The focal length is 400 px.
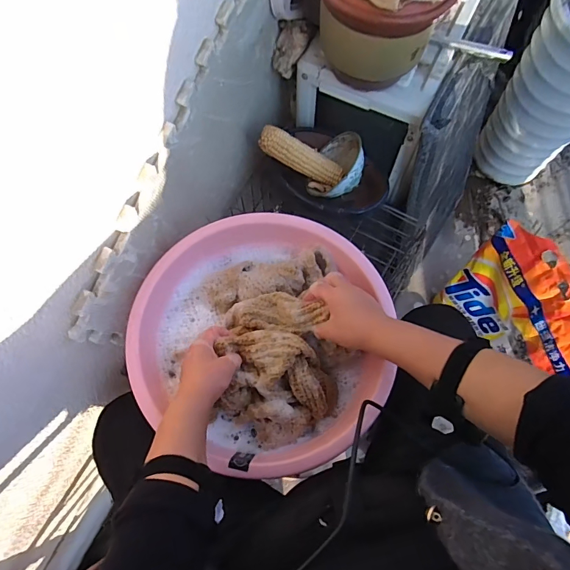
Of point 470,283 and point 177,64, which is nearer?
point 177,64

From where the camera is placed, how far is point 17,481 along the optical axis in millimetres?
538

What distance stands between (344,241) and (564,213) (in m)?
1.017

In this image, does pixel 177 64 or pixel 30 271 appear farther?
pixel 177 64

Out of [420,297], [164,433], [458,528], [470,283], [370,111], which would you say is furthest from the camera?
[420,297]

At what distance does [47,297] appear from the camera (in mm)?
458

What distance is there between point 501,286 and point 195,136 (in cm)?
67.6

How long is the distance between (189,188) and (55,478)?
51.8 centimetres

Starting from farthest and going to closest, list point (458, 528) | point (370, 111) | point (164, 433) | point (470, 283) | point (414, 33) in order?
point (470, 283)
point (370, 111)
point (414, 33)
point (164, 433)
point (458, 528)

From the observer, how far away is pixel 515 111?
107.7 cm

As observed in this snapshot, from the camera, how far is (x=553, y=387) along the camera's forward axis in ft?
1.019

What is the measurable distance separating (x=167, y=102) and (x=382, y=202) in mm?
391

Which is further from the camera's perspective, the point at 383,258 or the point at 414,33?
the point at 383,258

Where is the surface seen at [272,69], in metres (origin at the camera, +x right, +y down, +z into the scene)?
(-0.020, -0.369, 0.750)

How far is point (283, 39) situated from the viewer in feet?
2.300

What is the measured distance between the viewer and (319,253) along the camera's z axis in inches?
23.26

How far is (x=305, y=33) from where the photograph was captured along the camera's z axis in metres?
0.706

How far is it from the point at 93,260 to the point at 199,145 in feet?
0.757

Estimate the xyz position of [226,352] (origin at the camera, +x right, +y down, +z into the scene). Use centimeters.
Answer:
(-7.7, 9.2, 51.7)

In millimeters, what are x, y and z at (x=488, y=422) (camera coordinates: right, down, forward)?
(187, 128, 347)

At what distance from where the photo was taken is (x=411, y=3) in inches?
20.58

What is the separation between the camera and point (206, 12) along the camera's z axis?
542 millimetres

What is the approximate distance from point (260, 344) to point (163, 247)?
0.228 metres
